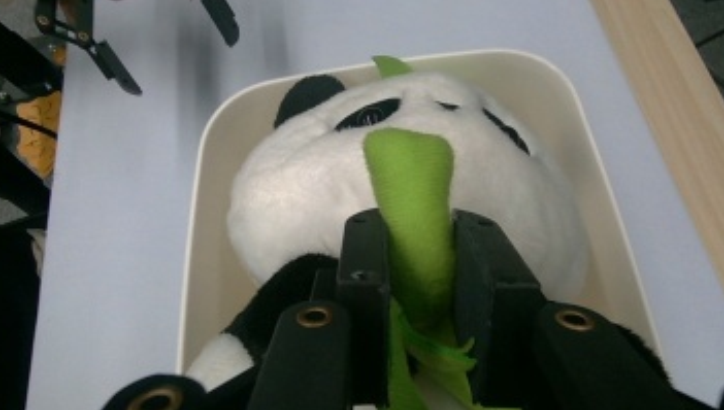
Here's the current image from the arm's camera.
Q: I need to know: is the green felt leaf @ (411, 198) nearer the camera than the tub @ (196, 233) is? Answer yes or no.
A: Yes.
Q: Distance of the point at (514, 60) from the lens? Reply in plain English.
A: The distance between the lens and the point at (514, 60) is 21.7 centimeters.
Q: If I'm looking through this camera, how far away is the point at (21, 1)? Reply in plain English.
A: From where the picture was taken, the point at (21, 1) is about 149.2 centimeters away.
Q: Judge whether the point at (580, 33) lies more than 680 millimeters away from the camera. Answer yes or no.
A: No.
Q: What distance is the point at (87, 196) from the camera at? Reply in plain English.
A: Measured from the camera, the point at (87, 196) is 39.9 centimeters away.
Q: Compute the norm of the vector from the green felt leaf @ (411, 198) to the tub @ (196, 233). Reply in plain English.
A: The green felt leaf @ (411, 198) and the tub @ (196, 233) sit about 13.3 centimeters from each other.
